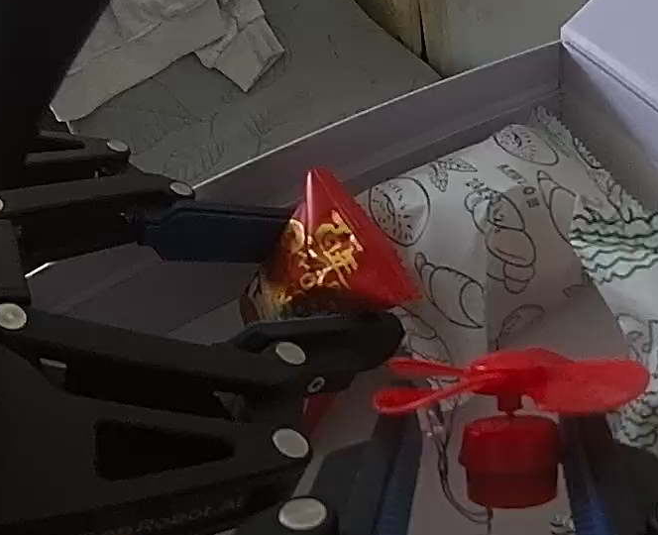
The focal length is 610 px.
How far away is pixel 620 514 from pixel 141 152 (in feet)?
2.330

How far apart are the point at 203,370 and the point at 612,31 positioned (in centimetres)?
17.8

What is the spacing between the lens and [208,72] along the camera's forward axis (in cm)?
73.5

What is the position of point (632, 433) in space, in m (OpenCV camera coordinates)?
(0.066, 0.039, 0.121)

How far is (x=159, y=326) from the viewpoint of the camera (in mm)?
231

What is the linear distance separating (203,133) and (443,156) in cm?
57.7

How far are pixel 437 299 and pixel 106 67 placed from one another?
627mm

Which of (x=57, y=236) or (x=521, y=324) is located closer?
(x=57, y=236)

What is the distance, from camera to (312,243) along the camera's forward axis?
0.567 ft

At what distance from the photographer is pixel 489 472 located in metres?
0.099

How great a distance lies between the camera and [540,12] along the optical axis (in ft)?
1.887

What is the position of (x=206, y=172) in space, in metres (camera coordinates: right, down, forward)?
(-0.147, -0.108, 0.706)

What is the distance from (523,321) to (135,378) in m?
0.119

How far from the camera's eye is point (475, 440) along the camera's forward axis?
0.101 metres

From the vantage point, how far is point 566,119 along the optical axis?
0.720 ft

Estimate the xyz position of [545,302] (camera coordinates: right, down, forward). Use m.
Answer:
(0.067, 0.011, 0.182)

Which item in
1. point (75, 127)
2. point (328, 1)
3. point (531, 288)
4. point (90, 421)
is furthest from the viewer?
point (328, 1)

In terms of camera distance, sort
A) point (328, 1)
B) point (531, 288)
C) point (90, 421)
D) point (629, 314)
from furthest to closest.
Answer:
1. point (328, 1)
2. point (531, 288)
3. point (629, 314)
4. point (90, 421)

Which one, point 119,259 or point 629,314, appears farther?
point 119,259

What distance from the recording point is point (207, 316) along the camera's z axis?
235mm

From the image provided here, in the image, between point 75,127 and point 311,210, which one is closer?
point 311,210

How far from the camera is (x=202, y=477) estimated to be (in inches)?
3.79

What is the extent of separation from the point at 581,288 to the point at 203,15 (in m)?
0.649
